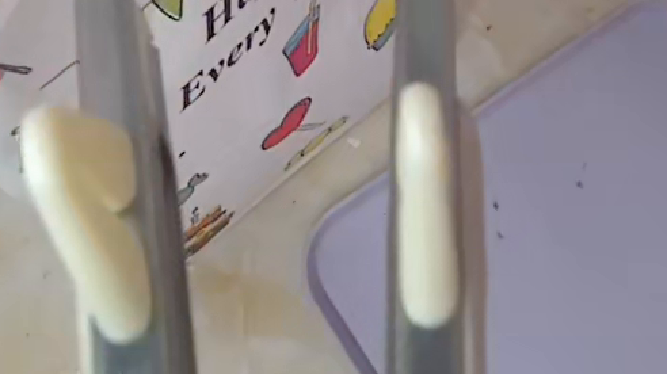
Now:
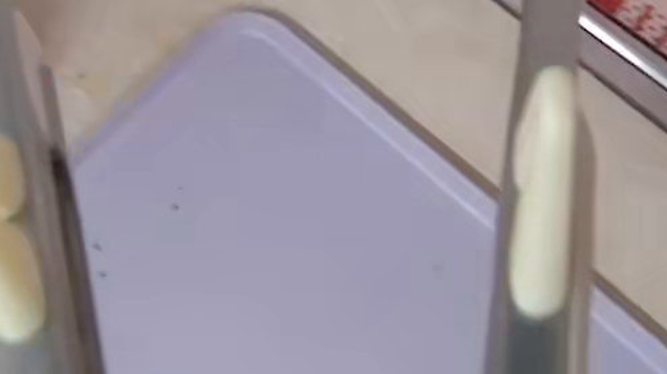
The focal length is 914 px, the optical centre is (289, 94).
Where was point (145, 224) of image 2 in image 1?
[548, 195]
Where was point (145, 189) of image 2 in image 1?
[550, 158]
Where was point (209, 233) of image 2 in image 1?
[613, 220]
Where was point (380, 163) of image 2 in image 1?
out of view
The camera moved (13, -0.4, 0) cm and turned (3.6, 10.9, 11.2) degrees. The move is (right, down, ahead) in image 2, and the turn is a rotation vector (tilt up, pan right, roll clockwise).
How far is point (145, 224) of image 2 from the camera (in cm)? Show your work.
Same point in image 1: (548, 195)
Lens distortion: small, but non-square pixels can throw off triangulation
Depth: about 48.8 cm
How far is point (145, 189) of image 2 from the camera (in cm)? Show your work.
Same point in image 1: (550, 158)
Lens distortion: small, but non-square pixels can throw off triangulation
Depth: about 49.8 cm
